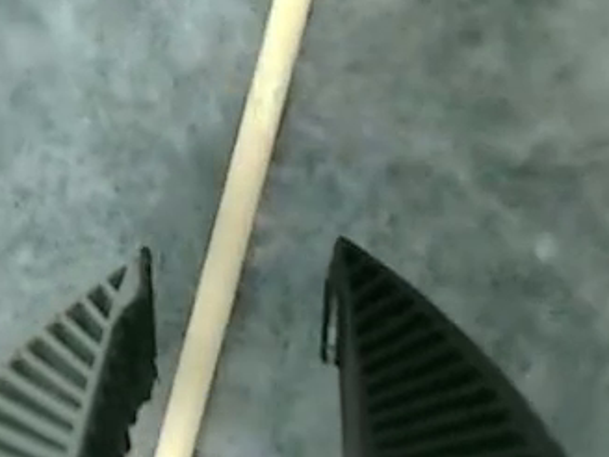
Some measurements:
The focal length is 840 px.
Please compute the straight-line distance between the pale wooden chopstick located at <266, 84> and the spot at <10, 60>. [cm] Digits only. 4.2
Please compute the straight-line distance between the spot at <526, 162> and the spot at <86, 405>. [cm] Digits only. 8.4
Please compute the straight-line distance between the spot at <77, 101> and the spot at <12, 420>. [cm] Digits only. 5.9
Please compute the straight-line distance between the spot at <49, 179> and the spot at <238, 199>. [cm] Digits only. 3.2
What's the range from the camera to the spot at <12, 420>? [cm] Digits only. 9.4
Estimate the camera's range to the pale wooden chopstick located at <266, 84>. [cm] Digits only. 13.6
